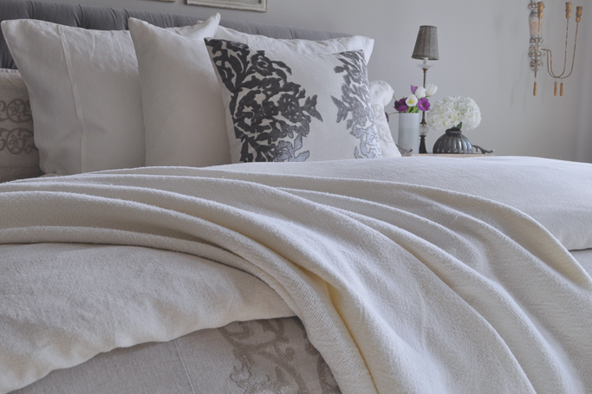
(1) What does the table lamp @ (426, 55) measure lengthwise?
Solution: approximately 60 centimeters
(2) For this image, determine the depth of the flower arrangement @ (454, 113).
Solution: approximately 374 centimeters
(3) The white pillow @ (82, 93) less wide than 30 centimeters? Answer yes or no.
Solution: no
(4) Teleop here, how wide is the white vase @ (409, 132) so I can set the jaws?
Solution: approximately 9 centimeters
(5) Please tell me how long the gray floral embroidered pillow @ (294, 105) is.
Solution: approximately 54 centimeters
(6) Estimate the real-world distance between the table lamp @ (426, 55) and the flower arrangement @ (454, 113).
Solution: approximately 33 centimeters
